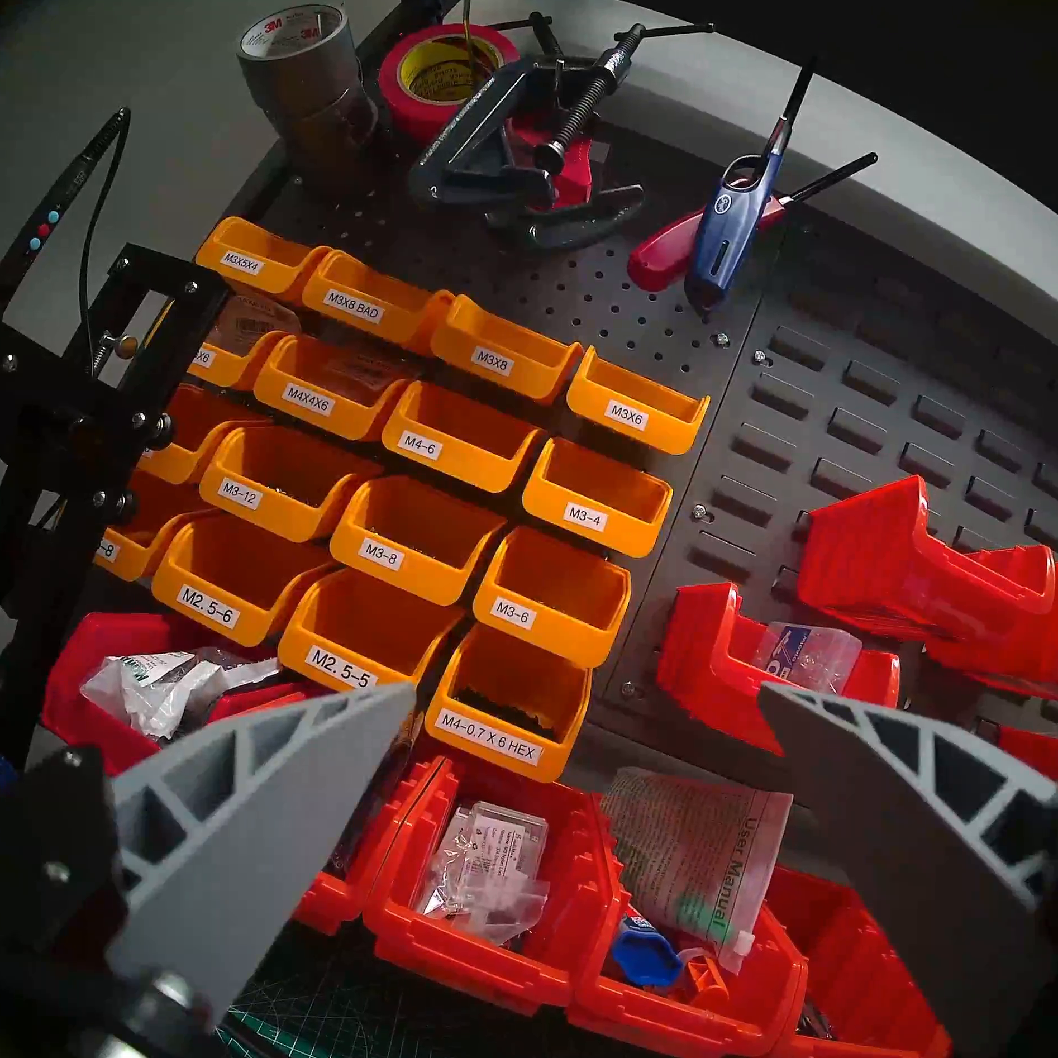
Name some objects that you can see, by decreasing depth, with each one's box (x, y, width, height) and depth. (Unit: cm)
1. orange plastic bin: [138, 384, 133, 101], 40.3 cm
2. red tape roll: [378, 23, 142, 122], 39.5 cm
3. blue screwdriver: [684, 57, 133, 260], 35.2 cm
4. orange plastic bin: [94, 471, 119, 110], 32.8 cm
5. red plastic bin: [797, 476, 258, 169], 32.8 cm
6. silver duct tape roll: [237, 4, 125, 128], 31.3 cm
7. clear plastic bag: [602, 768, 191, 205], 30.6 cm
8. clear plastic bag: [414, 802, 136, 144], 29.7 cm
9. red plastic bin: [657, 582, 243, 173], 27.5 cm
10. clear plastic bag: [80, 647, 199, 92], 26.9 cm
11. blue plastic cap: [611, 916, 73, 72], 25.3 cm
12. red plastic bin: [362, 752, 262, 263], 24.5 cm
13. red plastic bin: [41, 613, 288, 163], 23.6 cm
14. red plastic bin: [293, 757, 149, 179], 21.4 cm

